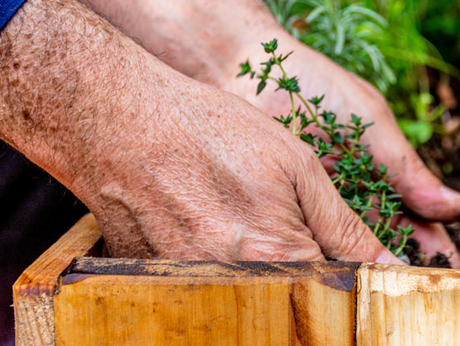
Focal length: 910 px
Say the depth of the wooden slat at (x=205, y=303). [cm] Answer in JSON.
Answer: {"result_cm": 32.0}
